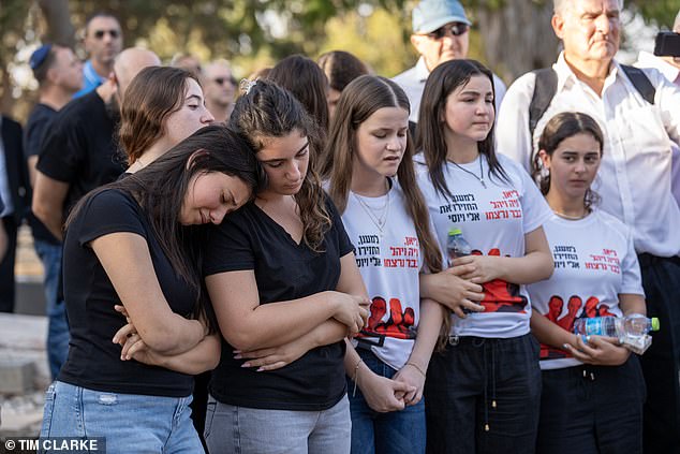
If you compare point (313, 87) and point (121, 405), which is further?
point (313, 87)

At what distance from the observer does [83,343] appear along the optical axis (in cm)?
268

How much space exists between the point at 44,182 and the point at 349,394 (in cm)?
257

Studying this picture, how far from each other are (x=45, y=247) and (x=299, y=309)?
11.9 ft

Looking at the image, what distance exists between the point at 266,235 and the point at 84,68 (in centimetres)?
467

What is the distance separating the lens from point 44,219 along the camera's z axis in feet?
17.3

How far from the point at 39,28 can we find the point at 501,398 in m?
14.1

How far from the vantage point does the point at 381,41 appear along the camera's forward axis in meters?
23.0

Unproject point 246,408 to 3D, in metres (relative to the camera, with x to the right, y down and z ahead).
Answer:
(-0.31, 0.60, 2.95)

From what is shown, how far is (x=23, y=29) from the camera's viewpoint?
15.9 metres

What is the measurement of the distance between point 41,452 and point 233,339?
0.67 meters

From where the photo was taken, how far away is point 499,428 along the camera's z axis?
376cm

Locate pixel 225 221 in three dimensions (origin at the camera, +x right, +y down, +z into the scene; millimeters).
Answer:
(-376, -18, 2947)

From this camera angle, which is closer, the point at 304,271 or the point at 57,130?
the point at 304,271

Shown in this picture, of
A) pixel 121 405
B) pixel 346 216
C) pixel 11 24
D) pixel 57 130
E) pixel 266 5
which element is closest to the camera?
pixel 121 405

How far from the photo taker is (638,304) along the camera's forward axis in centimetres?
428

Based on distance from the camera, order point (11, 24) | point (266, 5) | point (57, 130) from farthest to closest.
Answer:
point (11, 24)
point (266, 5)
point (57, 130)

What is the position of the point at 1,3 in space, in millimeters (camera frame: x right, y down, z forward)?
(-5410, -3567, 14312)

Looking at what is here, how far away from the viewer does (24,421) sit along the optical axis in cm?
596

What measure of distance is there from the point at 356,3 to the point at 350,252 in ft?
26.7

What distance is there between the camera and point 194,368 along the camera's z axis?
2793mm

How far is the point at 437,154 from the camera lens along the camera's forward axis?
3939 millimetres
